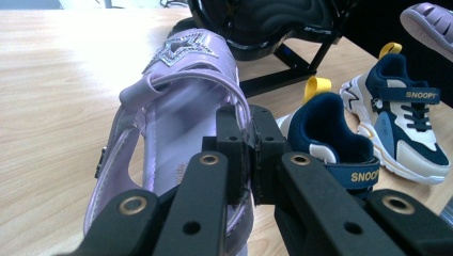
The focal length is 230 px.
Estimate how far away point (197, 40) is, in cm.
14.8
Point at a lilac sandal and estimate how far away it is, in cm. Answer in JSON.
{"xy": [426, 18], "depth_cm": 36.5}
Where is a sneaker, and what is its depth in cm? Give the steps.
Pixel: (387, 98)
Edge pixels: (370, 70), (445, 177)
Apparent span = √((445 − 370)² + (177 − 70)²) = 131 px
Real span ≈ 18.5 cm
Distance = focal length × real span ÷ apparent span = 230 × 18.5 ÷ 131 = 32.5 cm
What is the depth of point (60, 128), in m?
0.260
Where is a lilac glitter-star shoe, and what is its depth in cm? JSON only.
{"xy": [187, 84], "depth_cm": 11.8}
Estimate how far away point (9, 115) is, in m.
0.256
